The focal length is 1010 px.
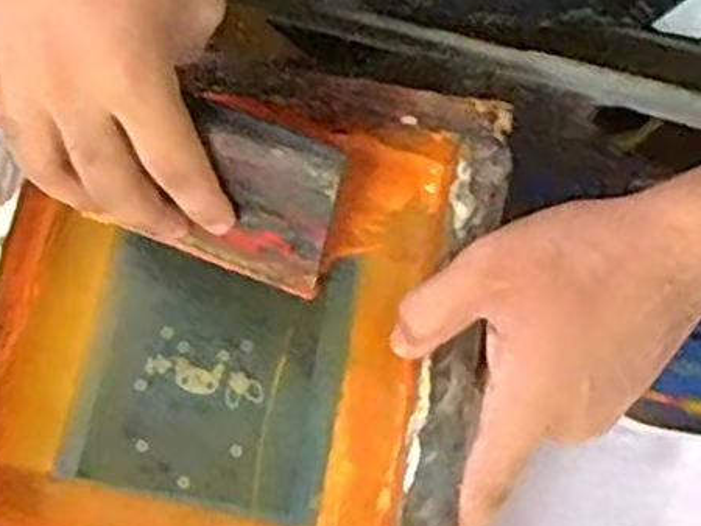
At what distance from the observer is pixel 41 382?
0.443 m

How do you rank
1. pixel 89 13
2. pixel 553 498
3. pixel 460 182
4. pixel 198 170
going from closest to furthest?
pixel 89 13 < pixel 198 170 < pixel 460 182 < pixel 553 498

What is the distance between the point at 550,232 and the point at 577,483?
14.6 centimetres

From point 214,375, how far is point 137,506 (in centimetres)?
6.5

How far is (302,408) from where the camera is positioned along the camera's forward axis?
446mm

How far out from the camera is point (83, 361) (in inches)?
17.64

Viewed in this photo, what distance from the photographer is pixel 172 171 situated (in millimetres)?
361

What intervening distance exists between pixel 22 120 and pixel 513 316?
19.6 cm

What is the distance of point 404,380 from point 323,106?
4.91 inches

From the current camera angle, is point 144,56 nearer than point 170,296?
Yes

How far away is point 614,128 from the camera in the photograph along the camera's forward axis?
19.49 inches

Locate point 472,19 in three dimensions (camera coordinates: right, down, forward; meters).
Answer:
(0.054, -0.108, 0.446)

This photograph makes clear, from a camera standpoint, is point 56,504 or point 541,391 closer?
point 541,391

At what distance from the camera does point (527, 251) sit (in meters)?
0.391

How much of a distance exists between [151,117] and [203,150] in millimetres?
24

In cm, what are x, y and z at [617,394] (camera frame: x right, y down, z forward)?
(10.4, 5.1, 39.8)

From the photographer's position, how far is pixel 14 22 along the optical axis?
344mm

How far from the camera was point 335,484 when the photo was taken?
1.434ft

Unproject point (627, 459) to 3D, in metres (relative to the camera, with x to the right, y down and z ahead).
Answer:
(0.130, 0.093, 0.479)

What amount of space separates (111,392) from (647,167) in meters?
0.276

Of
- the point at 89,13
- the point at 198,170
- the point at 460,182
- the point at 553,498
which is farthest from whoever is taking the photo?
the point at 553,498

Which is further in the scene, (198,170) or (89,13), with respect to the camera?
(198,170)

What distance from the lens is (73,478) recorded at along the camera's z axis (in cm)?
43.4
